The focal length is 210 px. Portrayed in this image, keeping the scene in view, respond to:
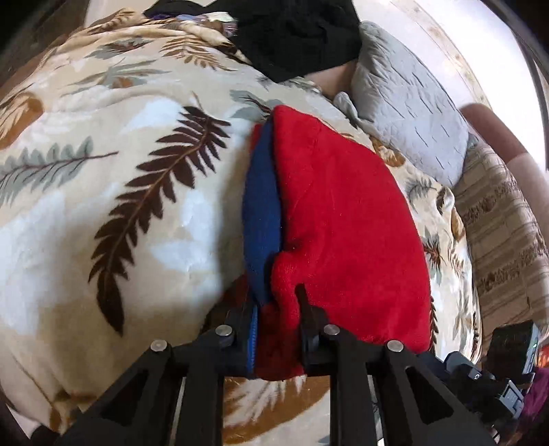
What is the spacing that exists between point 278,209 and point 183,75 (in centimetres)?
25.7

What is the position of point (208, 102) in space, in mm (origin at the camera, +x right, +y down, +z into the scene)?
(-77, -160, 206)

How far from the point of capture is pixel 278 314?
9.8cm

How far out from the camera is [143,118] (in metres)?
0.137

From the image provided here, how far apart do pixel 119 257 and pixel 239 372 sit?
93 millimetres

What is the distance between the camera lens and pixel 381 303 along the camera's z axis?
12.6 centimetres

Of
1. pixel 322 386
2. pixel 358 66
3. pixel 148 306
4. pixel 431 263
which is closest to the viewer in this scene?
pixel 148 306

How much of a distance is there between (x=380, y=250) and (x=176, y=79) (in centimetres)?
30.9

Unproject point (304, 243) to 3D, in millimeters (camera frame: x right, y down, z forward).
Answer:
(18, 4, 120)

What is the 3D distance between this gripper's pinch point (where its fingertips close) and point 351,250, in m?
0.061

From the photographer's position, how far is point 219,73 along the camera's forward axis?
0.261 metres

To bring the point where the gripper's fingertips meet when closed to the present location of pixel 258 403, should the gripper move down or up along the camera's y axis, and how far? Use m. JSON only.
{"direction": "down", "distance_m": 0.070}

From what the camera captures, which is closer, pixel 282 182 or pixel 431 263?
pixel 282 182

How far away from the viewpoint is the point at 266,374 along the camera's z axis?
0.296 feet

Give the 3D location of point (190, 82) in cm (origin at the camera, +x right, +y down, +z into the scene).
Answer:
(-11.1, -20.7, 21.0)

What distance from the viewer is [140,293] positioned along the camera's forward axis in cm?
9.8

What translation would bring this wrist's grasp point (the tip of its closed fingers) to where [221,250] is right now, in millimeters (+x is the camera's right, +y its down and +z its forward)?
(-35, -25, 8)

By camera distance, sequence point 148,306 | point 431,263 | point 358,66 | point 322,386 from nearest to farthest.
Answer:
point 148,306, point 322,386, point 431,263, point 358,66

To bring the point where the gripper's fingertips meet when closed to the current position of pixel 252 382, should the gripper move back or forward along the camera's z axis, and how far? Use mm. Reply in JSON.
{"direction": "back", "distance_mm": 23}

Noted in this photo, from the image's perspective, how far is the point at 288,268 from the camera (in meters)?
0.107

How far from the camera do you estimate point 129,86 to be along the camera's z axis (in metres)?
0.156

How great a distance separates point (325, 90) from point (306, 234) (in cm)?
52.6

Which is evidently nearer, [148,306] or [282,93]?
[148,306]

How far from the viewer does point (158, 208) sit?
0.413 ft

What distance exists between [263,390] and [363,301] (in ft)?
0.285

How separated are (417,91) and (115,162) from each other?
66.0cm

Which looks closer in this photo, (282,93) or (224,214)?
(224,214)
